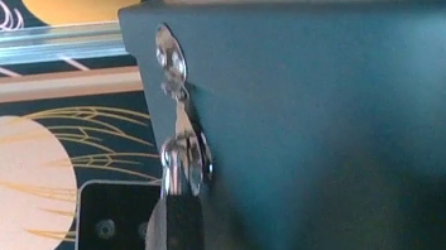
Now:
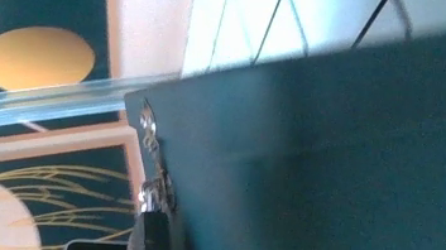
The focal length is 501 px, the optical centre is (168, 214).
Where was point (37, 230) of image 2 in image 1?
[73, 171]
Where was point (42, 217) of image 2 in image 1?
[80, 159]
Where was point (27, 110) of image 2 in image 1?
[69, 47]
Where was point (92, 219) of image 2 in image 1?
[130, 164]
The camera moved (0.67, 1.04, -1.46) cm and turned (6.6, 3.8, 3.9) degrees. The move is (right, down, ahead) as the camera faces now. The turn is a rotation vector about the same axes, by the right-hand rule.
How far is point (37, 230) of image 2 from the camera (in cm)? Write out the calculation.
Same point in image 1: (73, 171)
Lens distortion: small
Corrected for the turn = (73, 171) rotated by (-6.6, -3.8, -3.9) degrees = (38, 236)
Disparity in y = 236 − 230 = 6 px, too small to triangulate
Depth by eye ≈ 80.0 cm
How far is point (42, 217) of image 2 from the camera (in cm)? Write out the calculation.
Same point in image 1: (80, 159)
Lens distortion: small
Corrected for the turn = (80, 159) rotated by (-6.6, -3.8, -3.9) degrees = (44, 224)
Disparity in y = 224 − 217 = 7 px, too small to triangulate
Depth by eye ≈ 80.7 cm
